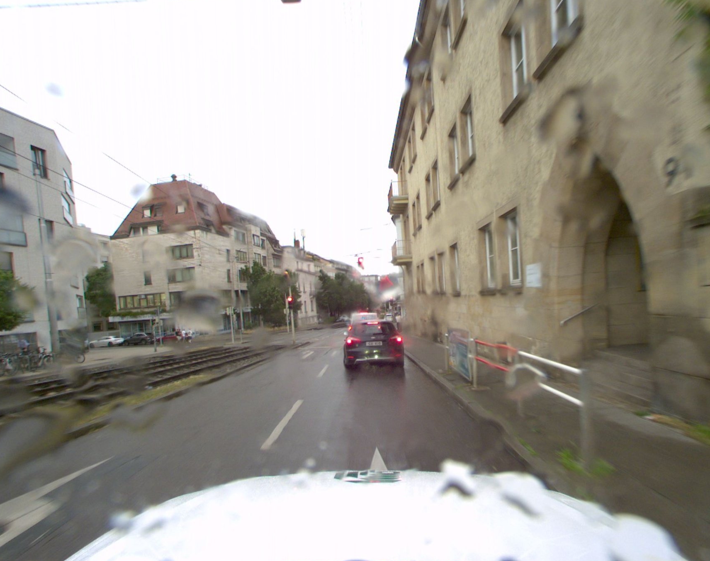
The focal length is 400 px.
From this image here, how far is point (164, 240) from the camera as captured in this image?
5695cm

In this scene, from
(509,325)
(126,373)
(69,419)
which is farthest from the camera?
(126,373)

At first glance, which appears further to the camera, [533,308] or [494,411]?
[533,308]

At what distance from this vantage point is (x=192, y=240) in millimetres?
56161

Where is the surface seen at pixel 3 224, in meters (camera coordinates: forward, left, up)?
(30.44, 25.72, 3.88)

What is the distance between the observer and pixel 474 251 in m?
12.2

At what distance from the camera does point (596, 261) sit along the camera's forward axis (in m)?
7.44

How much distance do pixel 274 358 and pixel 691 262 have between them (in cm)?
1459

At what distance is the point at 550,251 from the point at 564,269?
1.36 feet

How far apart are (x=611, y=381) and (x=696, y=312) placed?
2089mm

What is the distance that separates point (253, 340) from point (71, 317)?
1534cm

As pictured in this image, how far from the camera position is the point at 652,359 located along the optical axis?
4730 mm

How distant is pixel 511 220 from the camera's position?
9.98m

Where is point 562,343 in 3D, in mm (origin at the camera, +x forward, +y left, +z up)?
(7289, -3833, -1167)

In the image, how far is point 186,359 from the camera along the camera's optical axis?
20007 mm

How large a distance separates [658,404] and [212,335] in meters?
56.2

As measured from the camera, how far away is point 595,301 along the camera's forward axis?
7234mm

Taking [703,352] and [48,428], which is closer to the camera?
[703,352]

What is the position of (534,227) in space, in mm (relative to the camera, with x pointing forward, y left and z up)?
(7970, -3534, 1005)

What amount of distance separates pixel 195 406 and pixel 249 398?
0.97 metres

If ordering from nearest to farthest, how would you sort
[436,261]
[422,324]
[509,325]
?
[509,325], [436,261], [422,324]

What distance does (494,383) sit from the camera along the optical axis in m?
7.18

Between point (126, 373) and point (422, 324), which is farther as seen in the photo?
point (422, 324)
